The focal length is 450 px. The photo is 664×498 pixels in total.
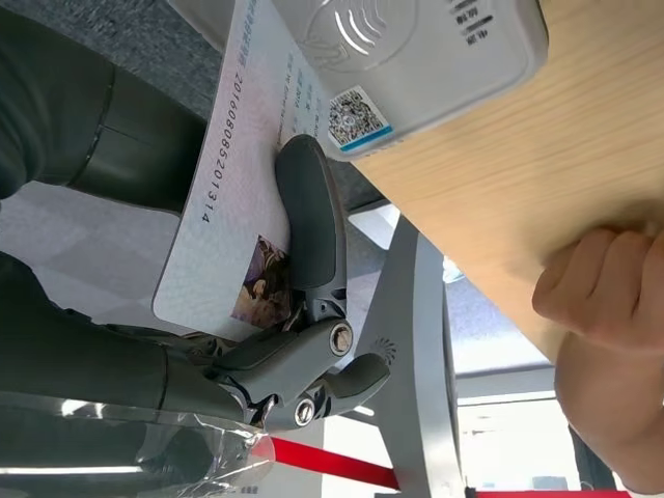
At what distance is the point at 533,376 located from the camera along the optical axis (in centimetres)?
328.7

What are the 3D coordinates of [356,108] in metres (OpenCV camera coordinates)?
(0.009, -0.052, 0.165)

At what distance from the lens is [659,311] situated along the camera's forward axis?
0.245m

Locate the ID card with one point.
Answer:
(228, 198)

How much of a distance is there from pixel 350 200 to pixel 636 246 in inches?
49.53

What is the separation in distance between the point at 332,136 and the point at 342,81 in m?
0.026

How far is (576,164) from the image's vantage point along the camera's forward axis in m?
0.234

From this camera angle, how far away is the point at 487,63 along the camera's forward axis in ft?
0.484

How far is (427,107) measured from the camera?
0.164 meters

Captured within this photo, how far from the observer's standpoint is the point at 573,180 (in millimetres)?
245

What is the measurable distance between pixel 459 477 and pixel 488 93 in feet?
4.464

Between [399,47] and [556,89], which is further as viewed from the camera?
[556,89]

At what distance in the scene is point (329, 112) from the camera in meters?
0.164

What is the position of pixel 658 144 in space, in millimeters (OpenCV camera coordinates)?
(155, -50, 220)

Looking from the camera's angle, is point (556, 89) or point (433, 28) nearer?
point (433, 28)

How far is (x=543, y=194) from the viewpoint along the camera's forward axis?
0.256m

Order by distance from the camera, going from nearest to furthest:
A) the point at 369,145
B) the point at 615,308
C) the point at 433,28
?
the point at 433,28 → the point at 369,145 → the point at 615,308

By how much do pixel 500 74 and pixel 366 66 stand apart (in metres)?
0.044
